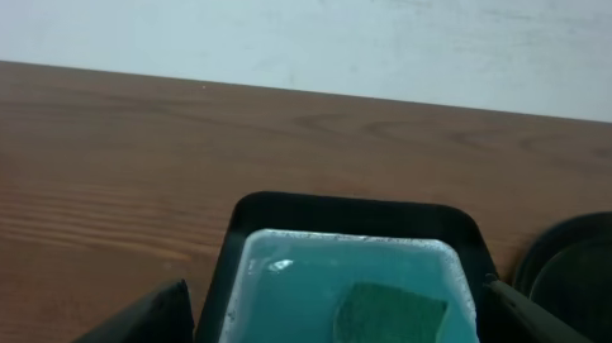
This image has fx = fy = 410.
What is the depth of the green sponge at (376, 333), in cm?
24.8
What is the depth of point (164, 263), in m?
0.307
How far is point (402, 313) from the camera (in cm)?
25.4
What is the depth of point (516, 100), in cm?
61.5
